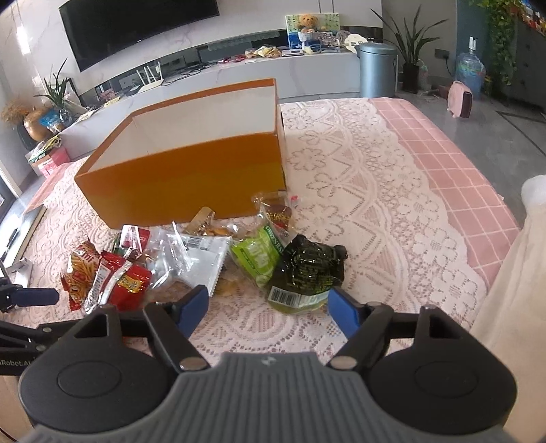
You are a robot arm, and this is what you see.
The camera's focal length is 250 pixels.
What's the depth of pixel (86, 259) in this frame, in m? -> 0.265 m
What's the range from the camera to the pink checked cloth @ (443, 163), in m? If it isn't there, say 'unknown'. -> 0.353 m
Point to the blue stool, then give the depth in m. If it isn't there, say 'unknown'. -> unknown
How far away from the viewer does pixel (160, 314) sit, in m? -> 0.080 m
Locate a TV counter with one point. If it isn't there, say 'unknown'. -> (238, 71)
